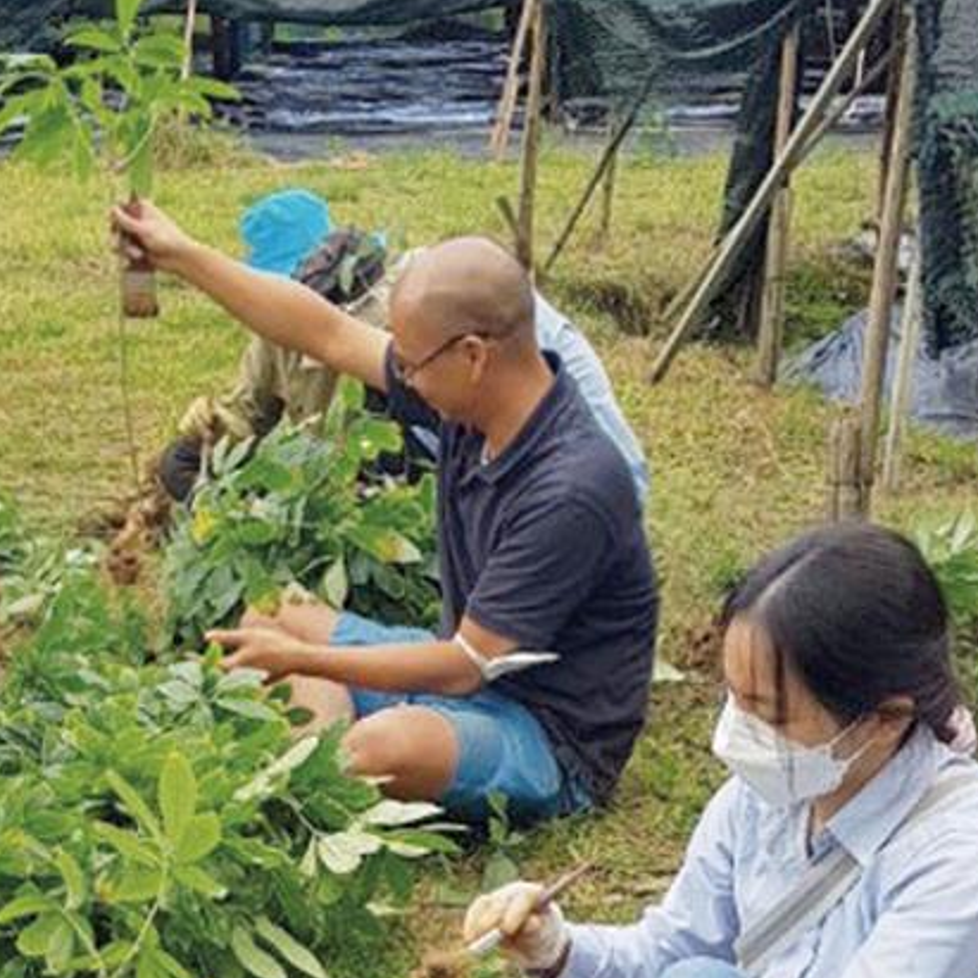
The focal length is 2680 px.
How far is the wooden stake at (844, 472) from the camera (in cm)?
530.5
